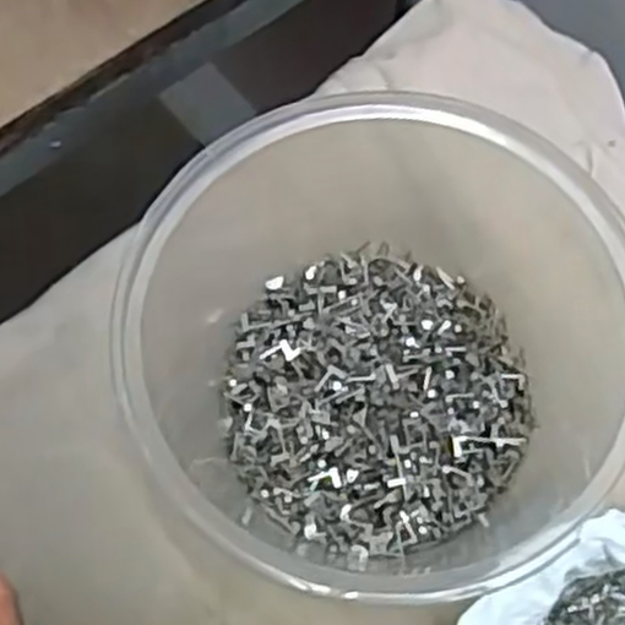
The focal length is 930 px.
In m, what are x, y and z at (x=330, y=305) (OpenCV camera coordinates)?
(0.006, -0.002, 0.310)

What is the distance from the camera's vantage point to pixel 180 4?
34.1 cm

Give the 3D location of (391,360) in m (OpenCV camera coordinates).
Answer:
(0.025, 0.015, 0.298)

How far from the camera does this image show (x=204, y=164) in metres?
0.27

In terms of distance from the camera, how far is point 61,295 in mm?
334

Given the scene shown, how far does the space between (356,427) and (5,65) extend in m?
0.18

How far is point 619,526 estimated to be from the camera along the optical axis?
10.61 inches

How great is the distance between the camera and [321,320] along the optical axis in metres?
0.31

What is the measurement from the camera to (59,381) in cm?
31.2

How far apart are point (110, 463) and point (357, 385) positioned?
8.2 centimetres

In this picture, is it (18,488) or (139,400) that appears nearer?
(139,400)

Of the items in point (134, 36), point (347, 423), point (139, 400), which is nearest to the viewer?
point (139, 400)

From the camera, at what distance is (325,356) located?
30.1 centimetres

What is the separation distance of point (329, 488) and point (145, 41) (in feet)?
0.56

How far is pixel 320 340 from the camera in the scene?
11.96 inches

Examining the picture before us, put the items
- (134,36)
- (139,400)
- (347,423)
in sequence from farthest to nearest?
(134,36) > (347,423) > (139,400)

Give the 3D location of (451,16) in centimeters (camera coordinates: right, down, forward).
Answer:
(5.5, -11.6, 36.4)

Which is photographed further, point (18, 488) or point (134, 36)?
point (134, 36)

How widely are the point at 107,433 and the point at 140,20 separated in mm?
148

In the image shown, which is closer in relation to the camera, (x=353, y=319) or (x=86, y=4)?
(x=353, y=319)

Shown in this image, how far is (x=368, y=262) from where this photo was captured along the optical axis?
321mm

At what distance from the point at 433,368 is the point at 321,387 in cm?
3.6
